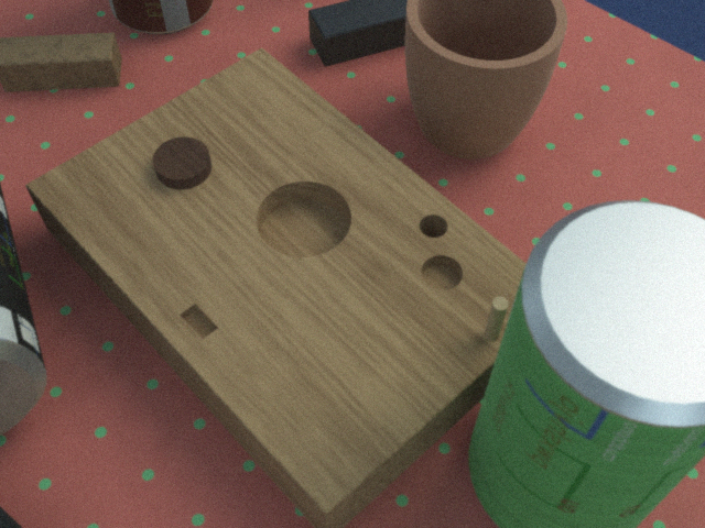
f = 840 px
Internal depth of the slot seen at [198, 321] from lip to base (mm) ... 4 mm
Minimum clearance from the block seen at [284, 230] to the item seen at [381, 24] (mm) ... 34 mm
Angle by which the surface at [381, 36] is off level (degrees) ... 90 degrees
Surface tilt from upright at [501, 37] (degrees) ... 8 degrees
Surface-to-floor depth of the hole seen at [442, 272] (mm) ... 7 mm
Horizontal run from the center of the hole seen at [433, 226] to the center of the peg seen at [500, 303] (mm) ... 52 mm
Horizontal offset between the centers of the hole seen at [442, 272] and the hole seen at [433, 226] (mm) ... 22 mm
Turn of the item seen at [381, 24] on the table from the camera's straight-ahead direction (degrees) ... 68 degrees
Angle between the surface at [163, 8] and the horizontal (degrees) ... 90 degrees
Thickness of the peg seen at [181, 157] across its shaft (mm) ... 23 mm
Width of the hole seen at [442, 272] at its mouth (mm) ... 16 mm
